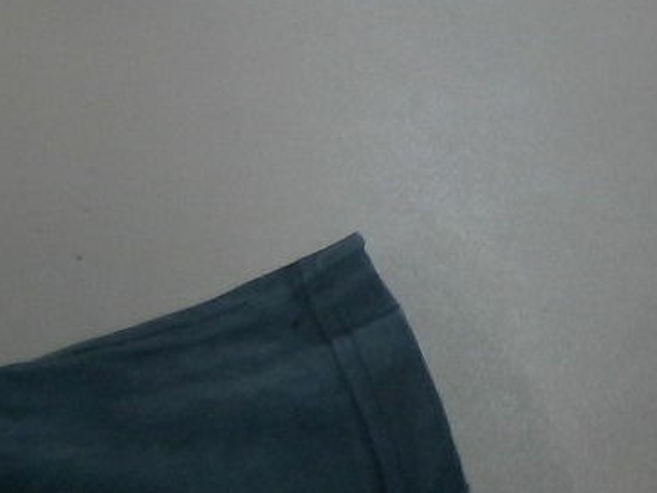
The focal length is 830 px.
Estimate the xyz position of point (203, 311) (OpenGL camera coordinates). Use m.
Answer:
(-0.041, -0.021, -0.281)

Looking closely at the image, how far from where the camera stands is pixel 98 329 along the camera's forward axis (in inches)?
11.26

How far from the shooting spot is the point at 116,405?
0.252 meters

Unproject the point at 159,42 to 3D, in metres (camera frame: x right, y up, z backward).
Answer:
(-0.073, 0.089, -0.362)

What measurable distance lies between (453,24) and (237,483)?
216mm

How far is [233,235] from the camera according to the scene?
0.303 metres

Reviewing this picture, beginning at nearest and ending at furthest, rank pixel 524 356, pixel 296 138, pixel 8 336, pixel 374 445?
pixel 374 445 → pixel 524 356 → pixel 8 336 → pixel 296 138

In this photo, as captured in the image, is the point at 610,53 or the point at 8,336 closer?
the point at 8,336

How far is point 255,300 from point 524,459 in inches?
3.86

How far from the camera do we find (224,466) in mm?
234

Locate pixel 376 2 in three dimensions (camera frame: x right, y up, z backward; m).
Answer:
(0.021, 0.109, -0.365)

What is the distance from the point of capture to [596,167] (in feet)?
0.997

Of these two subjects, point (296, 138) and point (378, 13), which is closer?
point (296, 138)

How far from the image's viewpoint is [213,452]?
0.238 metres

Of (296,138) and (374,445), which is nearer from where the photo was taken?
(374,445)

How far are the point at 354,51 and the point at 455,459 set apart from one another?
18.6 cm

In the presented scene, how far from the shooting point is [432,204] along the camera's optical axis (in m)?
0.301

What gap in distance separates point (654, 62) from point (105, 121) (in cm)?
22.4

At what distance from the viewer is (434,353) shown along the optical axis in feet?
0.887

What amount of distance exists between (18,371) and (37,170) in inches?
3.63

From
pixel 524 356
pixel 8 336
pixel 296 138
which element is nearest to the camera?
pixel 524 356

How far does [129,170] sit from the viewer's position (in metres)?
0.323

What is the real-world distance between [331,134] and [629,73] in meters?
0.124
